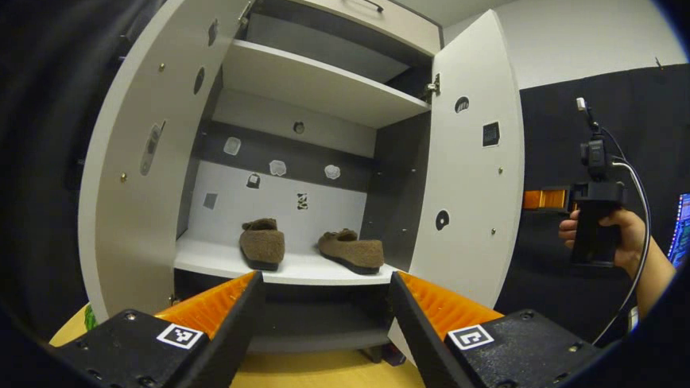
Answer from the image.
Guess how far the spot at pixel (445, 80) is from the lens. Answer in inches. Digits only. 18.5
The spot at pixel (226, 320) to the shoe cabinet at pixel (329, 87), how far, in inches? Digits only. 21.5
What distance separates the shoe cabinet at pixel (329, 87) from the camera, in inches? Digits only. 20.5
Is the spot at pixel (370, 108) or is the spot at pixel (182, 100) the farther one from the camera? spot at pixel (370, 108)
Depth estimate for the spot at pixel (226, 320), please. Answer in inches. Digits only. 3.6
From where this photo was taken, how far away is the spot at pixel (267, 338), in inches? Digits only. 17.8
Is the spot at pixel (275, 133) more distant from the camera than 10 in? Yes.
